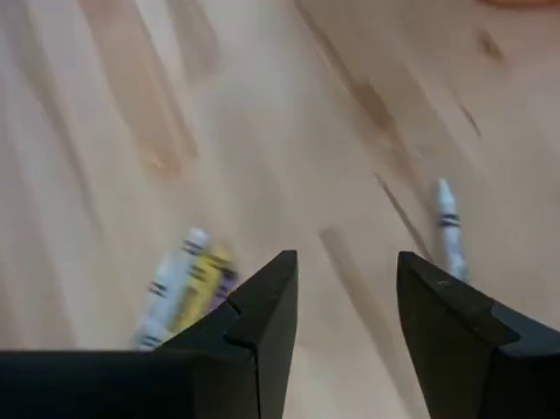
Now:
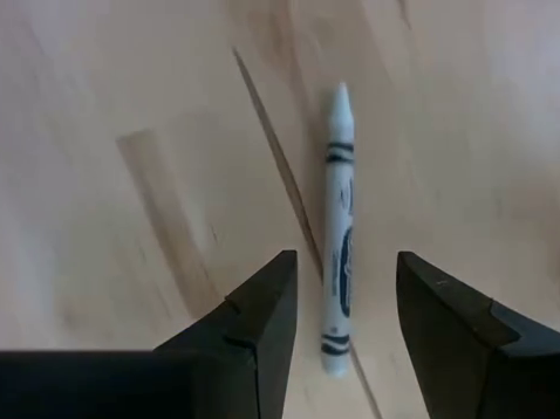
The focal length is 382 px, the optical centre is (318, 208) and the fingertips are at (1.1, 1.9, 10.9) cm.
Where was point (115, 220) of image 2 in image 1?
[321, 280]
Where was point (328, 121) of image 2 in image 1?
[437, 202]
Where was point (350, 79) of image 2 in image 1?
[448, 176]
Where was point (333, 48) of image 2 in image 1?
[433, 159]
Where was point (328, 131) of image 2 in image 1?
[438, 209]
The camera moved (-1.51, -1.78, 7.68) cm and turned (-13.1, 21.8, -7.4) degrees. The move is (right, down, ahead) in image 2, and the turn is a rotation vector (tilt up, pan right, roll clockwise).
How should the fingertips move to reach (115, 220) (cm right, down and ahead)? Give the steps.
Match in image 1: (321, 280)
Lens distortion: small
With the camera's turn undone = (321, 280) rotated by (13.1, -21.8, 7.4) degrees = (165, 183)
Disparity in x = 165 - 115 = 50 px
Pixels from centre = 165 - 318 = -153 px
Depth = (focal length * move right - pixels from centre * move ahead) / disparity = (382 * (-1.51) - (-153) * 7.68) / 50 = (-576.82 - (-1175.04)) / 50 = 598.22 / 50 = 12.0 cm
Right of the camera = (x - centre x) * depth / focal length = (115 - 318) * 12.0 / 382 = -6.4 cm
Down from the camera = (y - centre y) * depth / focal length = (220 - 208) * 12.0 / 382 = 0.4 cm
From the fingertips = (right, down, depth) - fingertips = (-6.4, 0.4, 12.0) - (1.1, 1.9, 10.9) = (-7.5, -1.5, 1.1) cm
Between the fingers? no
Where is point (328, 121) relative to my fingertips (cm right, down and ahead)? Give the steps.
Match in image 1: (437, 202)
Lens distortion: small
With the camera's turn undone = (437, 202) rotated by (13.1, -21.8, 7.4) degrees = (294, 120)
Disparity in x = 294 - 328 = -34 px
Pixels from centre = 294 - 318 = -24 px
Depth = (focal length * move right - pixels from centre * move ahead) / disparity = (382 * (-1.51) - (-24) * 7.68) / (-34) = (-576.82 - (-184.32)) / (-34) = -392.5 / (-34) = 11.5 cm
Right of the camera = (x - centre x) * depth / focal length = (328 - 318) * 11.5 / 382 = 0.3 cm
Down from the camera = (y - centre y) * depth / focal length = (121 - 208) * 11.5 / 382 = -2.6 cm
From the fingertips = (right, down, depth) - fingertips = (0.3, -2.6, 11.5) - (1.1, 1.9, 10.9) = (-0.8, -4.5, 0.6) cm
Between the fingers? no
